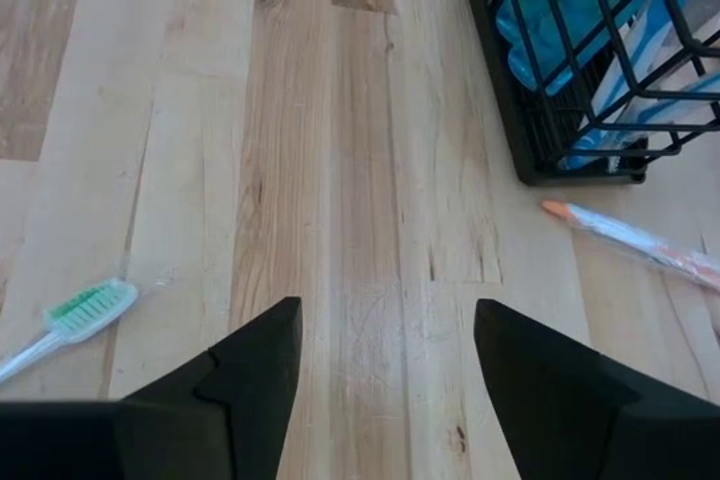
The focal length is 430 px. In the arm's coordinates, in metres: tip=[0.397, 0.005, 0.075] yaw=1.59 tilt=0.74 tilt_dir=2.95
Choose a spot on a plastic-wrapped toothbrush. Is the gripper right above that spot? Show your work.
Plastic-wrapped toothbrush: pixel (696, 266)
Where the gripper would land: (334, 352)
Error right in the picture ≈ 0.203 m
Error up in the picture ≈ 0.052 m
Picture right, in the arm's axes = (cos(yaw), sin(yaw)) = (cos(1.59), sin(1.59)) = (-0.019, 1.000)
Picture up, in the arm's axes = (-sin(yaw), cos(yaw)) = (-1.000, -0.019)
Move = error right * picture right + error up * picture up = 0.203 * (-0.019, 1.000) + 0.052 * (-1.000, -0.019) = (-0.056, 0.202) m
New position = tip + move = (0.397, 0.005) + (-0.056, 0.202) = (0.341, 0.207) m
Distance to move = sqrt((-0.056)^2 + 0.202^2) = 0.210 m
Lined up (within 0.02 m)? 0.210 >= 0.02, so no
